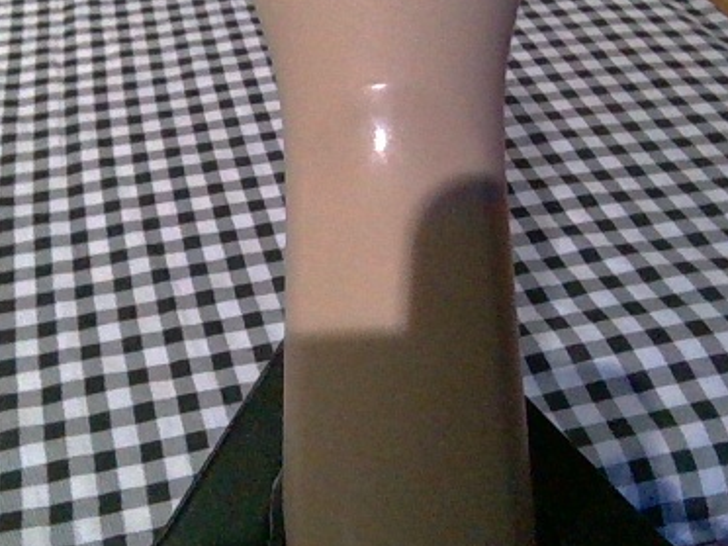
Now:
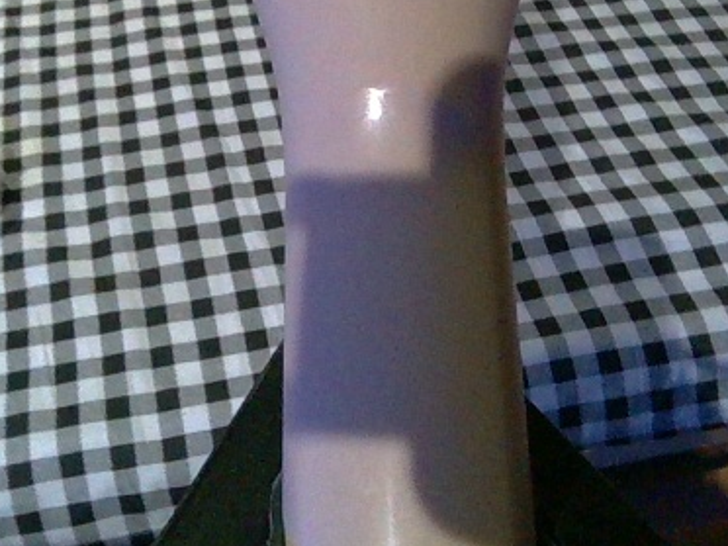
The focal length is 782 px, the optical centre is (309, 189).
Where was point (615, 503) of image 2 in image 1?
on the gripper
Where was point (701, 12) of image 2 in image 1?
[620, 150]
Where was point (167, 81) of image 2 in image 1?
[121, 228]
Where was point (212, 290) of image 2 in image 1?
[162, 433]
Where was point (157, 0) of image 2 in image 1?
[112, 152]
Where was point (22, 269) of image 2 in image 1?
out of view
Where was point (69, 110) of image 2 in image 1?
[25, 257]
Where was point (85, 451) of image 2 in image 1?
out of view
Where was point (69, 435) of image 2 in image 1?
out of view
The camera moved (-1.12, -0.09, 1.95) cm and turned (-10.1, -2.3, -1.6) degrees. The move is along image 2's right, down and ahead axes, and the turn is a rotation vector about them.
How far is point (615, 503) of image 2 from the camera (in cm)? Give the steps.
Same point in image 1: it moves with the camera, so can't triangulate
Depth by eye ~ 7.1 cm
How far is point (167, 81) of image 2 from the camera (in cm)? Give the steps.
Same point in image 1: (121, 228)
Lens distortion: small
With the camera's turn undone = (121, 228) rotated by (10.1, 2.3, 1.6) degrees = (154, 85)
Disparity in x = 154 - 167 = -13 px
Pixels from centre = 154 - 309 = -155 px
Depth = (focal length * move right - pixels from centre * move ahead) / disparity = (782 * (-1.12) - (-155) * 1.95) / (-13) = (-875.84 - (-302.25)) / (-13) = -573.59 / (-13) = 44.1 cm
